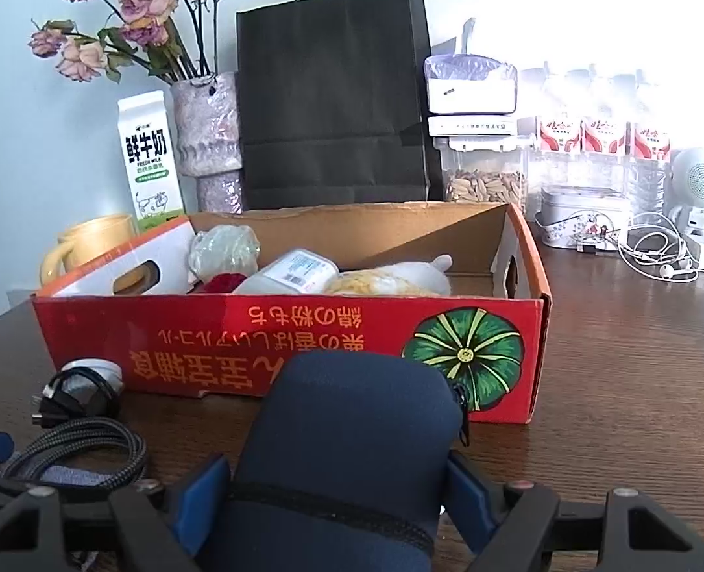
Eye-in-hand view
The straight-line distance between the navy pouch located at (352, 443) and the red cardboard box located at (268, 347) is 13.5 centimeters.
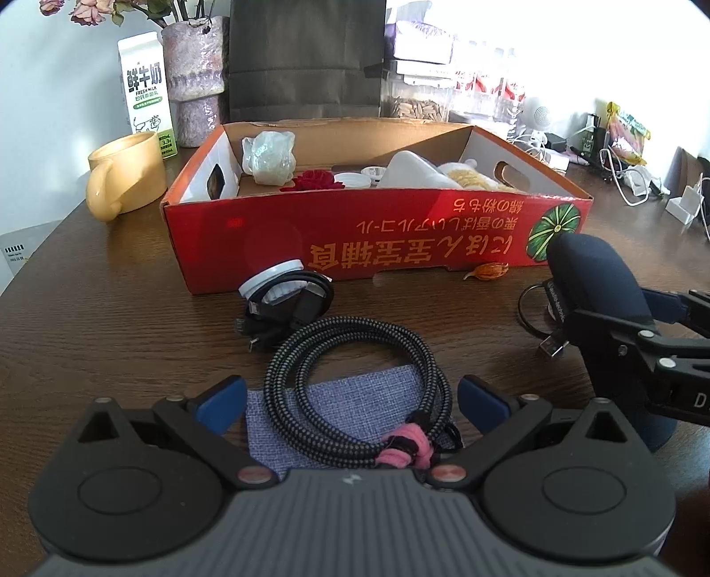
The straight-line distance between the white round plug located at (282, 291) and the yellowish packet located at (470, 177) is 17.6 centimeters.
